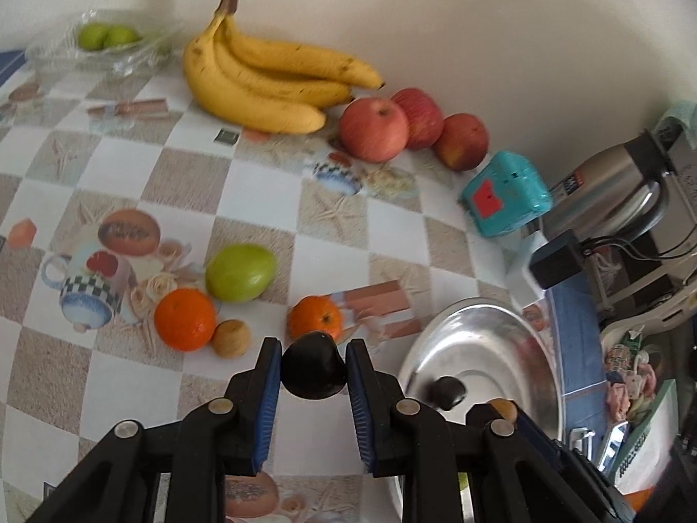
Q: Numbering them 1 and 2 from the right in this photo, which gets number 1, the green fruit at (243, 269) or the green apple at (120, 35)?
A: the green fruit
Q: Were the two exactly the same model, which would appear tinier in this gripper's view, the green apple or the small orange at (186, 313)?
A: the green apple
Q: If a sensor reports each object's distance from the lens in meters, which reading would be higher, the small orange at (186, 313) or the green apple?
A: the green apple
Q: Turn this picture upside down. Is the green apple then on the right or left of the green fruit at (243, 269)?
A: right
